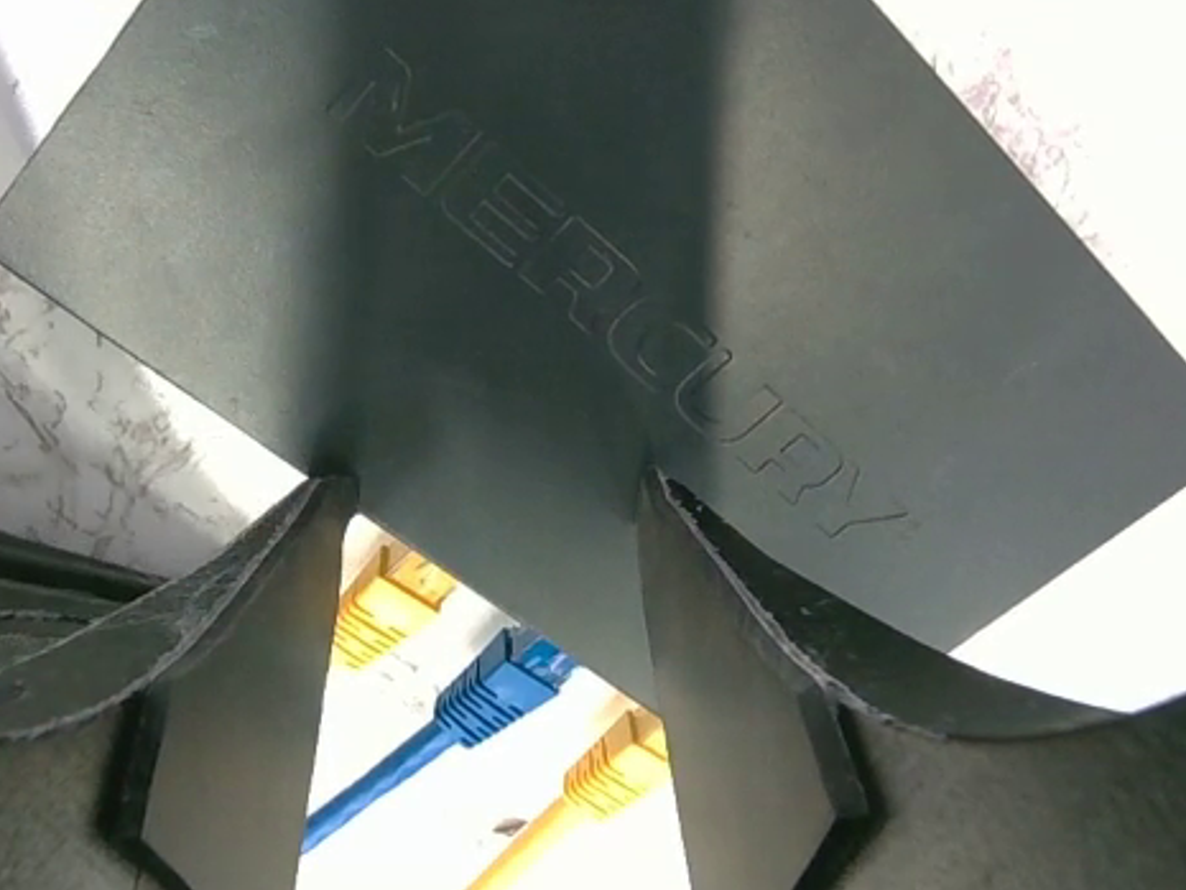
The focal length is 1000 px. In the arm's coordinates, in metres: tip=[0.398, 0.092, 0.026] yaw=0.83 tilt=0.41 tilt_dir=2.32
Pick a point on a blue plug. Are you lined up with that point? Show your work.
Blue plug: at (498, 687)
Spot straight below the gripper: (484, 497)
Gap right in the picture: about 0.002 m
Gap up in the picture: about -0.047 m
Picture right, in the arm's axes = (cos(yaw), sin(yaw)) = (cos(0.83), sin(0.83)) = (0.675, 0.738)
Picture up, in the arm's axes = (-sin(yaw), cos(yaw)) = (-0.738, 0.675)
Move = gap right * picture right + gap up * picture up = 0.002 * (0.675, 0.738) + (-0.047) * (-0.738, 0.675) = (0.036, -0.030) m
New position = tip + move = (0.398, 0.092) + (0.036, -0.030) = (0.434, 0.062) m
Length of the move = sqrt(0.036^2 + (-0.030)^2) = 0.047 m
Lined up (within 0.02 m)? 0.047 >= 0.02, so no
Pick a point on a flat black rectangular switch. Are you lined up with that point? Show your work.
Flat black rectangular switch: at (580, 182)
Spot straight below the gripper: (484, 497)
Gap right in the picture: about 0.013 m
Gap up in the picture: about 0.048 m
Picture right, in the arm's axes = (cos(yaw), sin(yaw)) = (cos(0.83), sin(0.83)) = (0.675, 0.738)
Picture up, in the arm's axes = (-sin(yaw), cos(yaw)) = (-0.738, 0.675)
Move = gap right * picture right + gap up * picture up = 0.013 * (0.675, 0.738) + 0.048 * (-0.738, 0.675) = (-0.027, 0.042) m
New position = tip + move = (0.398, 0.092) + (-0.027, 0.042) = (0.371, 0.134) m
Length of the move = sqrt((-0.027)^2 + 0.042^2) = 0.050 m
Lined up (within 0.02 m)? 0.050 >= 0.02, so no
